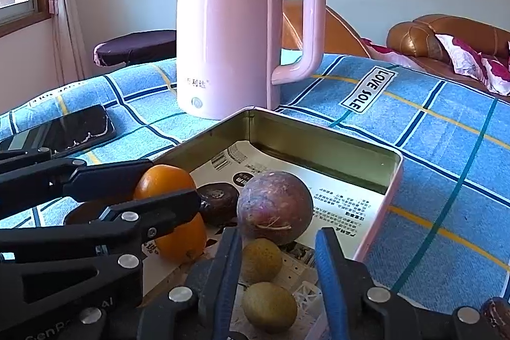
Question: Assess: is the purple passion fruit at x=275, y=207 too wide for a finger spread of 4 in?
Options: Yes | No
Answer: No

Question: From the camera's view, to reach the blue checked cloth at x=495, y=192, which way must the purple passion fruit at x=275, y=207 travel horizontally?
Options: left | right
Answer: right

